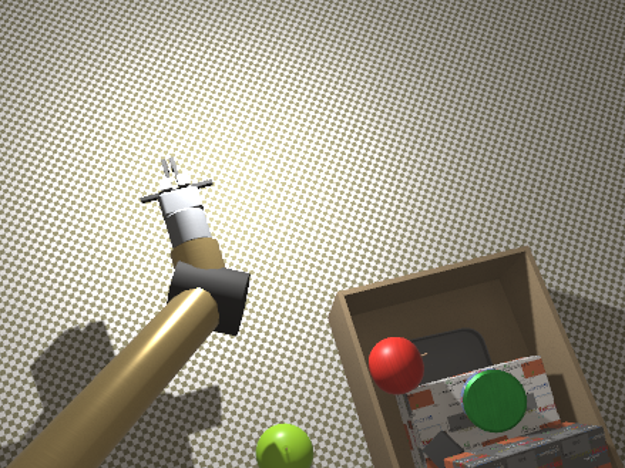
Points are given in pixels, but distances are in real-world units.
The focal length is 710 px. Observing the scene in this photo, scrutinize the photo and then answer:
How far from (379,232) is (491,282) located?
0.200 m

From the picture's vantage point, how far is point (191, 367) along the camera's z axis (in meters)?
1.068

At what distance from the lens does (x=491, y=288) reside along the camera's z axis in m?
1.167

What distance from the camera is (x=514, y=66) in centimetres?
136.2

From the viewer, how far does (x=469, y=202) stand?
1232 mm

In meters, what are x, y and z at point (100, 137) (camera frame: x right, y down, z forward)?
(-0.361, -0.164, 1.216)

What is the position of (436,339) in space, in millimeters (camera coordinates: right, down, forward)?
(194, 165, 1118)

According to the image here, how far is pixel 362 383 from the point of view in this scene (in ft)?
3.235

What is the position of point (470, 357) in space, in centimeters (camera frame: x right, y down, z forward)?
(24.6, 19.3, 111.1)

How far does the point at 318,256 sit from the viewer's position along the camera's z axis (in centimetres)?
116.3

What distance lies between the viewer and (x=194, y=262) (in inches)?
34.98

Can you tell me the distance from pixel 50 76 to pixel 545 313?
3.006ft

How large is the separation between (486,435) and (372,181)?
1.524 feet

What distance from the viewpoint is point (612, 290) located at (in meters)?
1.189

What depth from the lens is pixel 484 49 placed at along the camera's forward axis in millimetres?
1372
